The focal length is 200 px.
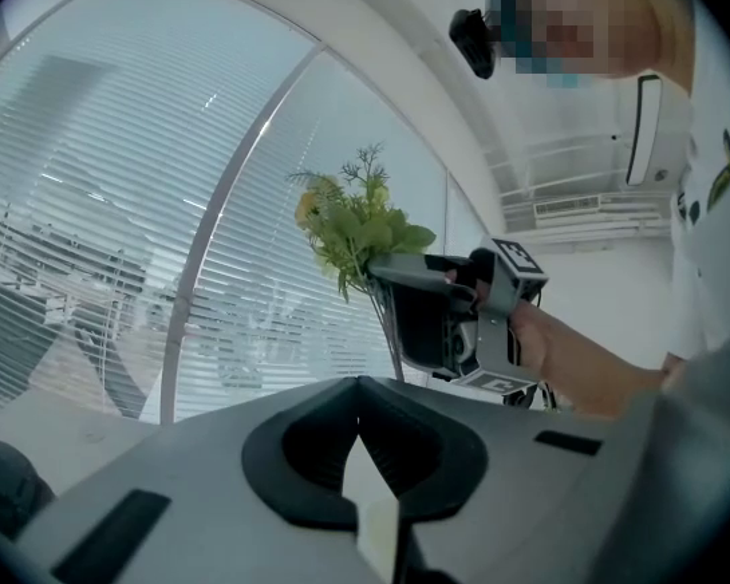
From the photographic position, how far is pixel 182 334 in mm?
342

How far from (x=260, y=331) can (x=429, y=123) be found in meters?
1.586

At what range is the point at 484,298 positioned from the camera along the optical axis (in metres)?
0.157

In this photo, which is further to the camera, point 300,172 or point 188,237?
point 300,172

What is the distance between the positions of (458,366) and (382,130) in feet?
3.407

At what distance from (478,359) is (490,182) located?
9.938ft

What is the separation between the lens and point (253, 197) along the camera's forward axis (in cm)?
45.0

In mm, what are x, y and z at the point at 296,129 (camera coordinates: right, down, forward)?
(-215, -519, 514)

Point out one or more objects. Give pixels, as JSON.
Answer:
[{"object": "flowers", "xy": [352, 220]}]

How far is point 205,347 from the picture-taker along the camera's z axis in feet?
1.244

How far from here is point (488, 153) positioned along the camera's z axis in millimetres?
2025

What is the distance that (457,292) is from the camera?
0.168 metres

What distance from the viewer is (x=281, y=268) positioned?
1.682 feet

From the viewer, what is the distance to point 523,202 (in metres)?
2.479

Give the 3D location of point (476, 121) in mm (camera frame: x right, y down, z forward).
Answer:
(1258, -1888, 1667)

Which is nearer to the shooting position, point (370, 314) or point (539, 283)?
point (539, 283)

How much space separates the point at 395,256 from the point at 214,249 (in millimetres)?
432

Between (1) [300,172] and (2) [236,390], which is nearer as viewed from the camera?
(2) [236,390]
